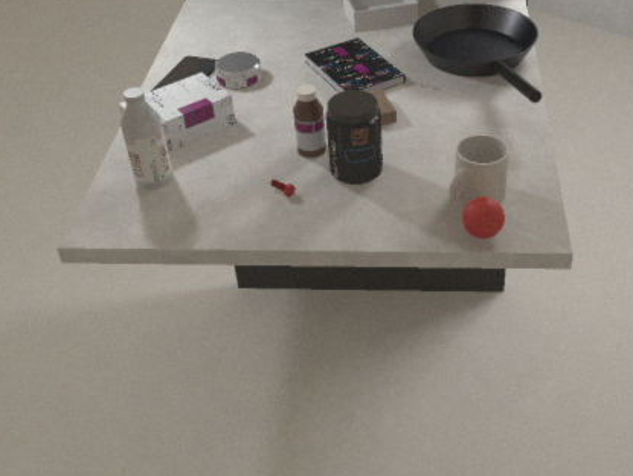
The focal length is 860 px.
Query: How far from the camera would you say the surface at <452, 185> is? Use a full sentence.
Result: Along the camera's viewing axis, the surface at <452, 185> is 4.0 feet out.
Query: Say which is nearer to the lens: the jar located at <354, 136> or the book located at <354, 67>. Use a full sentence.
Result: Of the jar located at <354, 136> and the book located at <354, 67>, the lower depth value goes to the jar.
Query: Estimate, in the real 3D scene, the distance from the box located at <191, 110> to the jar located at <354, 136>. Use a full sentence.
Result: The real-world distance between the box located at <191, 110> and the jar located at <354, 136> is approximately 1.0 feet.
